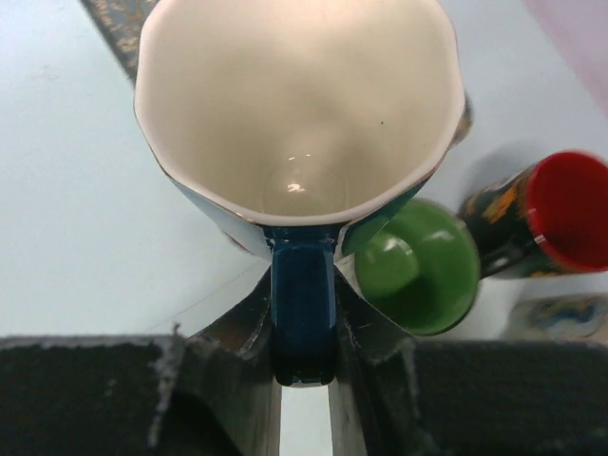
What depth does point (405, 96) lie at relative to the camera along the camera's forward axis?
0.391 feet

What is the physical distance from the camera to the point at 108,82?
37.4 cm

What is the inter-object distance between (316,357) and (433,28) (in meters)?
0.093

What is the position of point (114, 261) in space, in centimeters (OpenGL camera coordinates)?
(-18.0, -2.9, -34.3)

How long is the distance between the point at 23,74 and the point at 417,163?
42.5 centimetres

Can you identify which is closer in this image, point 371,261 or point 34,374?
point 34,374

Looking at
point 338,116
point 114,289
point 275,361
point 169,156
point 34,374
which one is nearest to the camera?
point 34,374

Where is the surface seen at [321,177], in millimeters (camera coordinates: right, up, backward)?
(7, 26, -185)

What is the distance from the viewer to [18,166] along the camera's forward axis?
13.63 inches

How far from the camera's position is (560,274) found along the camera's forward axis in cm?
30.2

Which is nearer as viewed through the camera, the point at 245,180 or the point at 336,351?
the point at 336,351

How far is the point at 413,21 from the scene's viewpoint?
0.346ft

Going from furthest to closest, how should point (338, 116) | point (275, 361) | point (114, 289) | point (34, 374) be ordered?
1. point (114, 289)
2. point (338, 116)
3. point (275, 361)
4. point (34, 374)

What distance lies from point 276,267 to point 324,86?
0.081m

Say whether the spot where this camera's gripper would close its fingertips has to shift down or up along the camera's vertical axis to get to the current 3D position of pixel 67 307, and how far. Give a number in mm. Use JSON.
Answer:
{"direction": "down", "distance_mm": 52}

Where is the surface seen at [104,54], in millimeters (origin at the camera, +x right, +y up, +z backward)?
(-209, 181, -378)

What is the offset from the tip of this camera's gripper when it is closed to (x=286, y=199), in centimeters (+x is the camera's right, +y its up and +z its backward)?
(-1.0, 3.2, -3.5)

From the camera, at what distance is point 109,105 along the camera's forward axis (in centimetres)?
36.9

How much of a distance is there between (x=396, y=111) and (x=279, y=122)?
54mm

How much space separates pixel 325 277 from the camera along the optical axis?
0.322 feet

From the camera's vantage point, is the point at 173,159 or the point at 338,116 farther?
the point at 338,116

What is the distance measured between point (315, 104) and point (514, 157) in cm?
36.6

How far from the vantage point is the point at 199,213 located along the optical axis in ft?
1.184

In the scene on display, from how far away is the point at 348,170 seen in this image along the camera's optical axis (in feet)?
0.573

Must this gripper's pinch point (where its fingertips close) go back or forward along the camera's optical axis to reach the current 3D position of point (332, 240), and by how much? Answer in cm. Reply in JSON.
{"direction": "back", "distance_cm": 4.9}

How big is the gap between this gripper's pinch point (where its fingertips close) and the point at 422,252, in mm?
214

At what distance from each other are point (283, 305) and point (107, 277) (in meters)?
0.304
